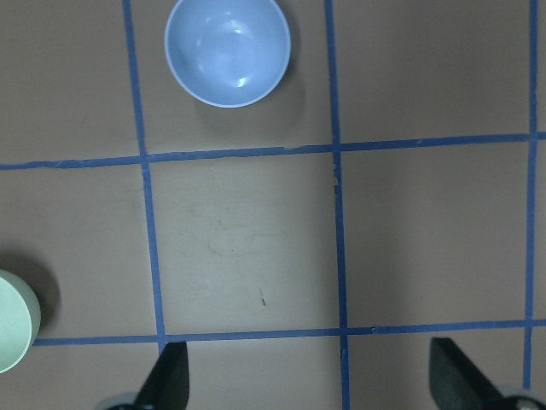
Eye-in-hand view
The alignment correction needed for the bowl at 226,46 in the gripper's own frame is 7 centimeters to the left and 21 centimeters up.
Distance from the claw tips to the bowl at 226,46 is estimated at 40 centimeters.
